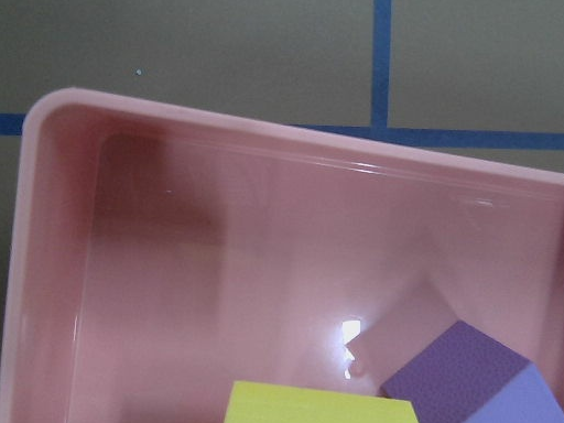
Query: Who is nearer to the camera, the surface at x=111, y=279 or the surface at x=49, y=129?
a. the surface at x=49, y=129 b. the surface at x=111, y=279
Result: a
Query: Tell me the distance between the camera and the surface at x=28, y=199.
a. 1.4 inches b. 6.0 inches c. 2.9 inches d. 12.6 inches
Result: b
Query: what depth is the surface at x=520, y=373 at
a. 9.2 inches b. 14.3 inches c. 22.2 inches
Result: a
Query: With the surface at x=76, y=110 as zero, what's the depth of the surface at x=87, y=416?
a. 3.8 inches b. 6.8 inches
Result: a
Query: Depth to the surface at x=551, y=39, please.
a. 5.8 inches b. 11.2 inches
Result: b
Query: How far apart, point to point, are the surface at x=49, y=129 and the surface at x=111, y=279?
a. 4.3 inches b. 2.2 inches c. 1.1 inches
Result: a
